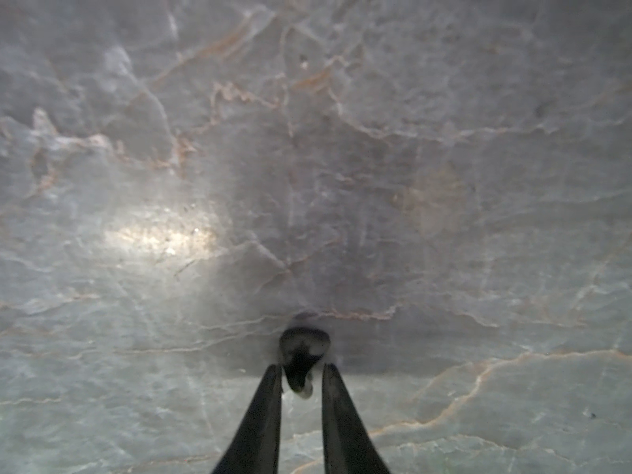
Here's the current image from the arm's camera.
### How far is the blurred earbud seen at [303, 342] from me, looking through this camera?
9.2 cm

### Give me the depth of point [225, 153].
6.8 cm

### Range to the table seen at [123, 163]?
6.6 cm

